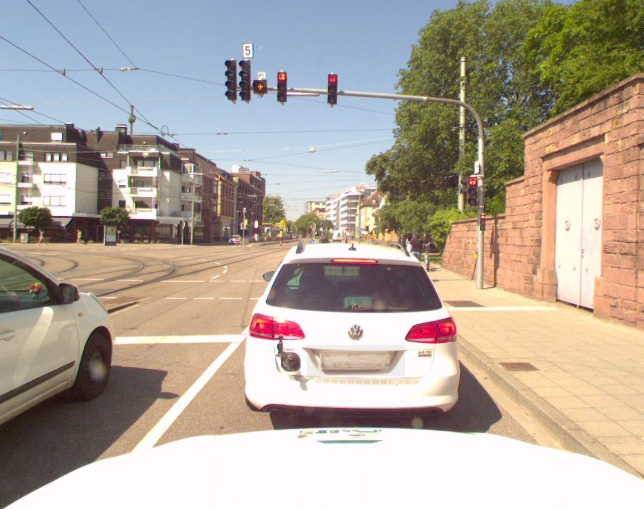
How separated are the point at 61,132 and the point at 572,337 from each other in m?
74.0

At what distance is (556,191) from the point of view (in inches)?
446

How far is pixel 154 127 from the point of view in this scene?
18381 millimetres

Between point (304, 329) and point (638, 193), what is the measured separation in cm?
644

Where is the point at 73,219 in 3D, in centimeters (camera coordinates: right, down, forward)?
(-3125, -453, 6575)

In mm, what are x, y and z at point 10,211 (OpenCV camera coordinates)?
(-38829, -5491, 65277)

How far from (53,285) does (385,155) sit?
2246 cm

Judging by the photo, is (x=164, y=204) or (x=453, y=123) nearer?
(x=453, y=123)

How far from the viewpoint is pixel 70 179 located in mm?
65466

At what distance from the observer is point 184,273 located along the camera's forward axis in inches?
806

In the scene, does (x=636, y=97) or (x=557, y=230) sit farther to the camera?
(x=557, y=230)

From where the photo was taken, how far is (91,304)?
16.2 feet

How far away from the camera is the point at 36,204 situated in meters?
65.8

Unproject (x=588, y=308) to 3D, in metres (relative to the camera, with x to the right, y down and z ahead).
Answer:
(5.24, 1.03, 10.09)

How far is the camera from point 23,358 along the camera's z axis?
12.4 feet

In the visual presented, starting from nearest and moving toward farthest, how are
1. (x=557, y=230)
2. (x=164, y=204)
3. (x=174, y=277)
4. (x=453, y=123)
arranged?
(x=557, y=230) → (x=174, y=277) → (x=453, y=123) → (x=164, y=204)

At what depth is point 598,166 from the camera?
9.49 meters

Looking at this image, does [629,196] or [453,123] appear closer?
[629,196]

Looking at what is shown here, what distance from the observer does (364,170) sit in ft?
97.3

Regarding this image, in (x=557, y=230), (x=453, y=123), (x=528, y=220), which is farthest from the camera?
(x=453, y=123)

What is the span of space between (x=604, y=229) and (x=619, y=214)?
51 centimetres

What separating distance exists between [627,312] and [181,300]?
352 inches

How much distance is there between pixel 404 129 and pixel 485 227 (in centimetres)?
989
